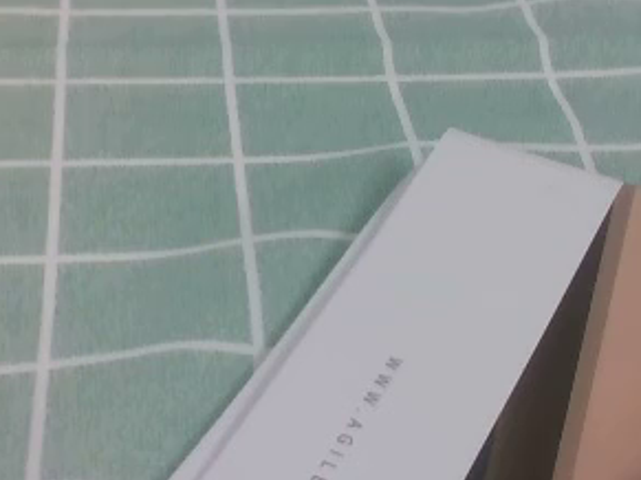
Operator: what is distance of the point at (324, 175) to the camera
No need to be exact.
Robot: about 36 cm
Operator: Is the point at (225, 443) more in the foreground than the green checked tablecloth at (80, 111)?
Robot: yes
Operator: Quick one: depth of the point at (349, 393)? No need to be exact.
Robot: about 29 cm
